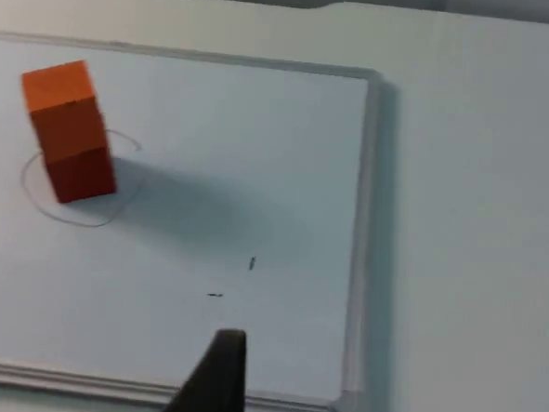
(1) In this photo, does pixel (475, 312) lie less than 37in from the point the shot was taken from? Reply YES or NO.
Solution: YES
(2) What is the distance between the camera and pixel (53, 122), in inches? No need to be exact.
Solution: 16in
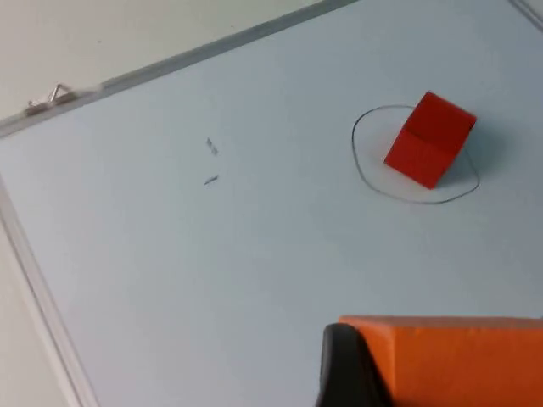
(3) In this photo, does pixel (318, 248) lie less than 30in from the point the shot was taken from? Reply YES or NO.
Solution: YES
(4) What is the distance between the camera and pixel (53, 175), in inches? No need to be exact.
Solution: 17in
